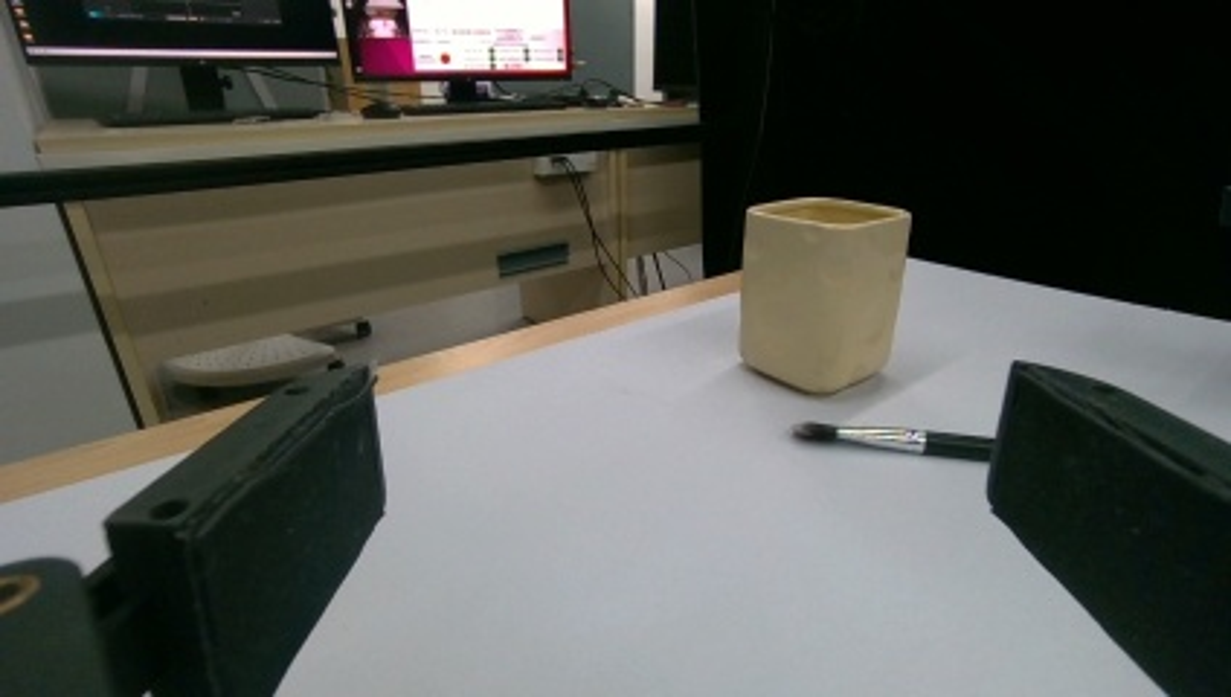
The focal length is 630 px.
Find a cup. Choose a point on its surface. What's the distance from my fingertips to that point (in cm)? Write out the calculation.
Where the fingertips would meet: at (669, 390), depth ≈ 11.4 cm
Cup: at (823, 242), depth ≈ 36.2 cm
Forward = object depth − fingertip depth = 36.2 − 11.4 = 24.8 cm
Right of the fingertips ≈ 10.9 cm
Down from the fingertips ≈ -6.9 cm
Distance = √(forward² + right² + down²) = √(24.8² + 10.9² + (-6.9)²) = 28.0 cm
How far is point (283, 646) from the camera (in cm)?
6.6
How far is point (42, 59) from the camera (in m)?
1.296
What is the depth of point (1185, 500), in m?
0.062
